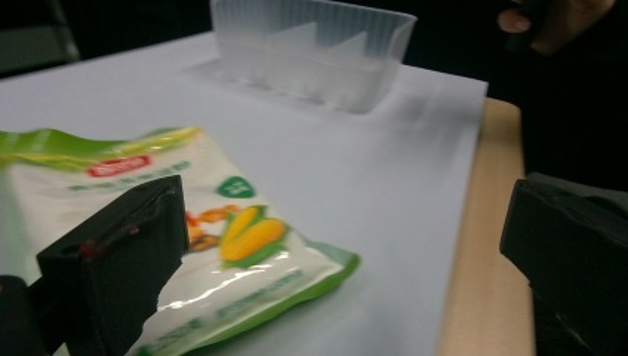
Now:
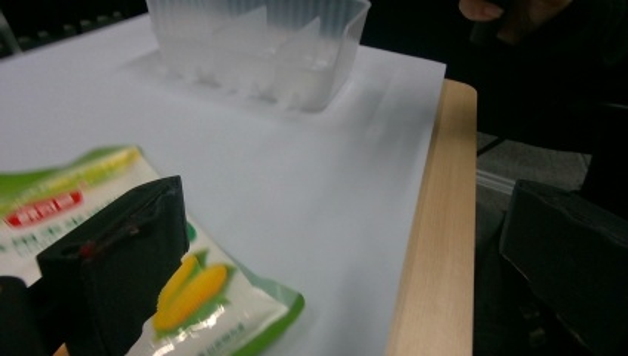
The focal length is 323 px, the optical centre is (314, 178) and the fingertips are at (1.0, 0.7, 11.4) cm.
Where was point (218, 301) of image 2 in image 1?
[278, 247]
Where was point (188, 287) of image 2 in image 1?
[251, 229]
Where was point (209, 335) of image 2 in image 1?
[271, 274]
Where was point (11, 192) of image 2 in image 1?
[89, 152]
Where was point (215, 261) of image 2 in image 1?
[273, 216]
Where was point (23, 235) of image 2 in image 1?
[100, 182]
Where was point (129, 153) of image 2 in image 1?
[192, 130]
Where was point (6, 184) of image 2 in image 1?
[85, 146]
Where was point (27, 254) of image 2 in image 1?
[105, 193]
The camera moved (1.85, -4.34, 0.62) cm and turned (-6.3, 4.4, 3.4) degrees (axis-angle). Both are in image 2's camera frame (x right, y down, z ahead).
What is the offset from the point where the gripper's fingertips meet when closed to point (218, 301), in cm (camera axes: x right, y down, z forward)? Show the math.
In image 1: (278, 247)
Lens distortion: small
With the camera's turn undone = (278, 247) rotated by (6.3, -4.4, -3.4) degrees = (257, 214)
Parallax in y = 214 - 301 = -87 px
Pixels from centre = 214 - 178 = 36 px
Depth = (focal length * move down - pixels from centre * move ahead) / parallax = (323 * (-4.34) - 36 * 0.62) / (-87) = (-1401.82 - 22.32) / (-87) = -1424.14 / (-87) = 16.4 cm
Right of the camera = (x - centre x) * depth / focal length = (218 - 314) * 16.4 / 323 = -4.9 cm
Down from the camera = (y - centre y) * depth / focal length = (301 - 178) * 16.4 / 323 = 6.2 cm
From the fingertips = (right, down, depth) - fingertips = (-4.9, 6.2, 16.4) - (1.0, 0.7, 11.4) = (-5.9, 5.5, 5.0) cm
If I closed now, would that point be between the fingertips? no
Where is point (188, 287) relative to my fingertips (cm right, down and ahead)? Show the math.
In image 1: (251, 229)
Lens distortion: small
With the camera's turn undone = (251, 229) rotated by (6.3, -4.4, -3.4) degrees = (228, 198)
Parallax in y = 198 - 287 = -89 px
Pixels from centre = 198 - 178 = 20 px
Depth = (focal length * move down - pixels from centre * move ahead) / parallax = (323 * (-4.34) - 20 * 0.62) / (-89) = (-1401.82 - 12.4) / (-89) = -1414.22 / (-89) = 15.9 cm
Right of the camera = (x - centre x) * depth / focal length = (188 - 314) * 15.9 / 323 = -6.2 cm
Down from the camera = (y - centre y) * depth / focal length = (287 - 178) * 15.9 / 323 = 5.4 cm
From the fingertips = (right, down, depth) - fingertips = (-6.2, 5.4, 15.9) - (1.0, 0.7, 11.4) = (-7.2, 4.7, 4.5) cm
If I closed now, would that point be between the fingertips? no
